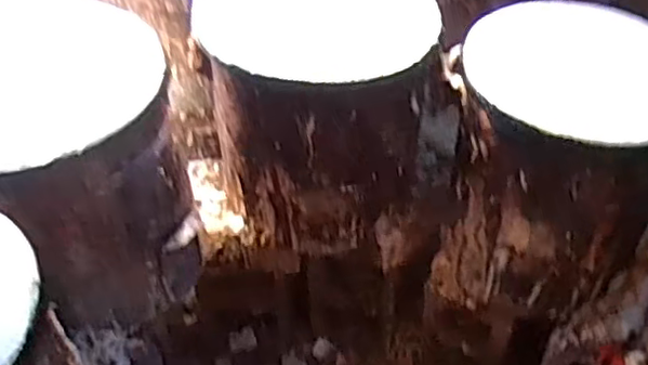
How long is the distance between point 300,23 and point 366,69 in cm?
16.9

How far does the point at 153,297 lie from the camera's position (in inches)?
45.30

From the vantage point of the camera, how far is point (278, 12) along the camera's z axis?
117.2cm

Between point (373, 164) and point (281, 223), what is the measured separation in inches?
8.42

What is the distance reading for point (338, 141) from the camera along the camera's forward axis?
3.635ft

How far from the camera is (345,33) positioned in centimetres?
114.1

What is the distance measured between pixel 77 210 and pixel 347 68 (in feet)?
1.40

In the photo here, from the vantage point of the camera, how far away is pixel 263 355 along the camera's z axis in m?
1.64

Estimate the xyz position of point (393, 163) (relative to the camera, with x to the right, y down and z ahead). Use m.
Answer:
(0.124, -0.032, 1.188)

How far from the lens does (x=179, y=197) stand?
3.720 feet

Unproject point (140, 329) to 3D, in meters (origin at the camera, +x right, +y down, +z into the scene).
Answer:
(-0.300, 0.249, 1.181)

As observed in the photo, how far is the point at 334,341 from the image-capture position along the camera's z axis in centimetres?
161.0

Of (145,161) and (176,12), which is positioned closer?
(145,161)

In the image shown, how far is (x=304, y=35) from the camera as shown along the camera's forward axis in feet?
3.72

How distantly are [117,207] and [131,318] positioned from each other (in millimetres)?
234

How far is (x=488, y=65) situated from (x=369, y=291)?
28.36 inches

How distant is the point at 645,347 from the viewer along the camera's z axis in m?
0.98

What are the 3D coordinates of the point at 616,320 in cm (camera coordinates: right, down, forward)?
(53.1, 24.8, 116.6)

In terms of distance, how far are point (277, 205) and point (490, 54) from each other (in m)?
0.45
